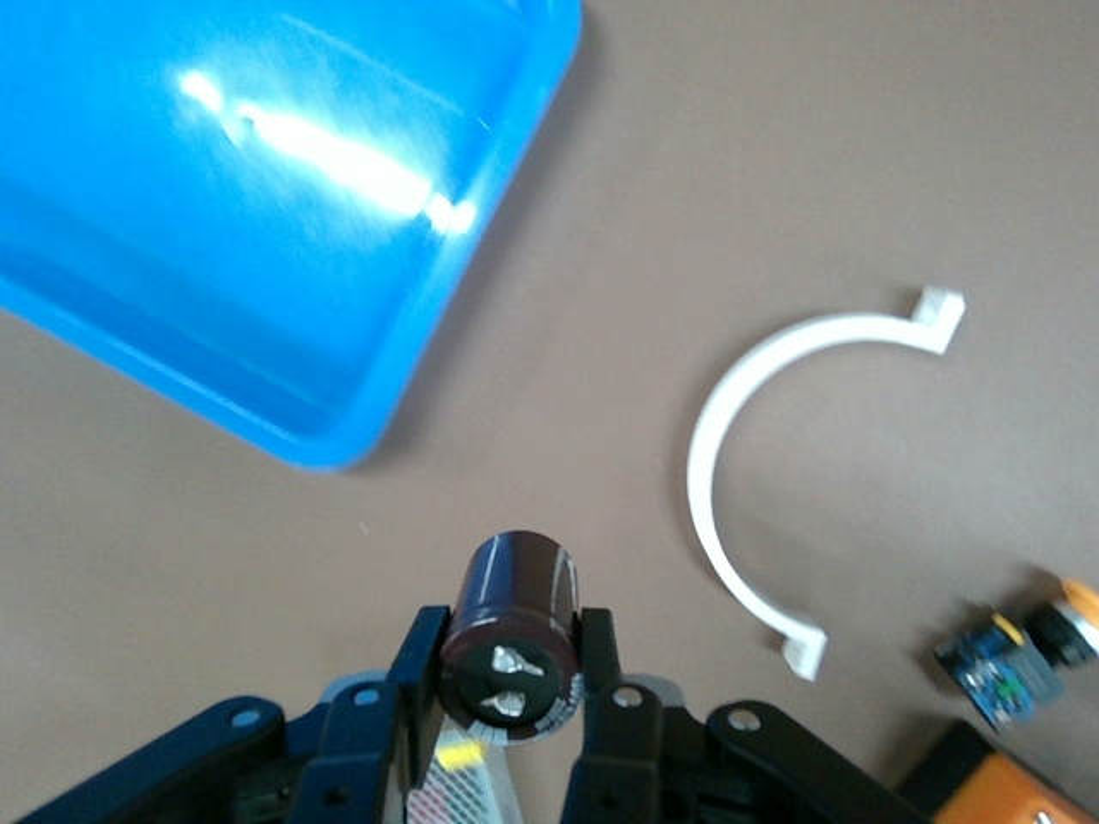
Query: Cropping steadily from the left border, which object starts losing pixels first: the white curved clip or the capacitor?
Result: the capacitor
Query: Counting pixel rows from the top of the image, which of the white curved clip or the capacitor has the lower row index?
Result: the white curved clip
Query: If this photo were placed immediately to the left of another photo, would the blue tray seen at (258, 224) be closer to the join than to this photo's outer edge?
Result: no
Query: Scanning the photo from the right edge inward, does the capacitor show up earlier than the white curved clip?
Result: no
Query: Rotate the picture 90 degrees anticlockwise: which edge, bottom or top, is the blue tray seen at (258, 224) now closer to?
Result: bottom
